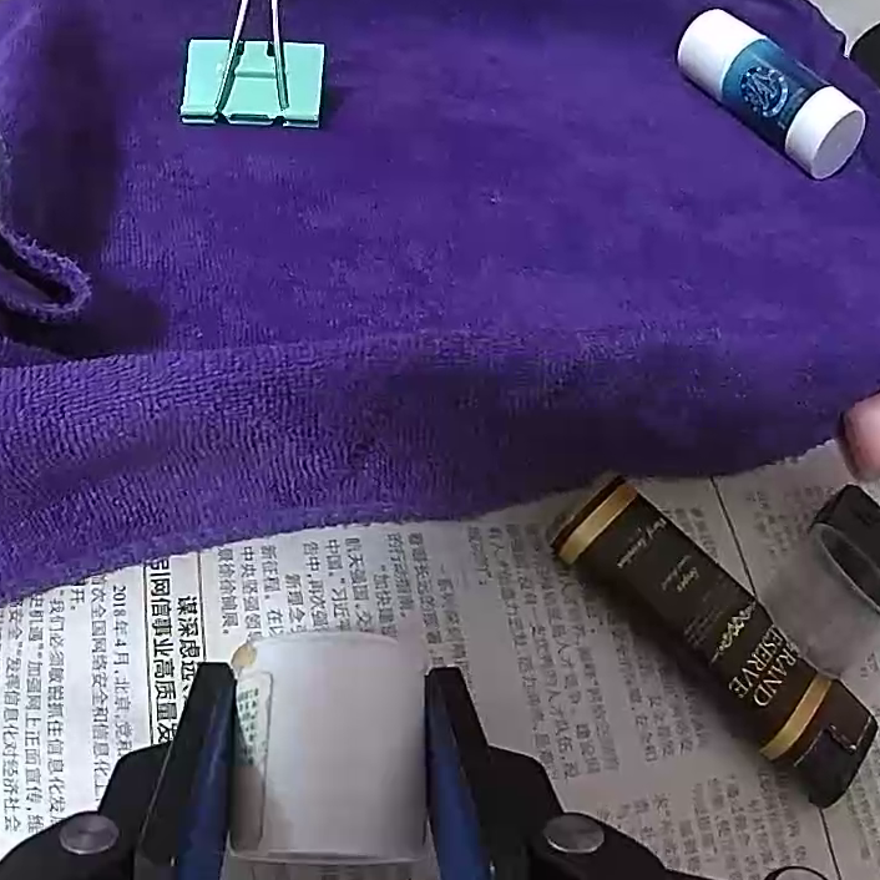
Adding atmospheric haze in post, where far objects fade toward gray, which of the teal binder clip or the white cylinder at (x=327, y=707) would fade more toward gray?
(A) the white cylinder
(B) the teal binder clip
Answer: B
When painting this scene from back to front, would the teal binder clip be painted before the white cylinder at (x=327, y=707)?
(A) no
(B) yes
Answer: B
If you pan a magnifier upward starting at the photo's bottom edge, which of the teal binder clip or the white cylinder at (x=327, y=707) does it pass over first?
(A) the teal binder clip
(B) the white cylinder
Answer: B
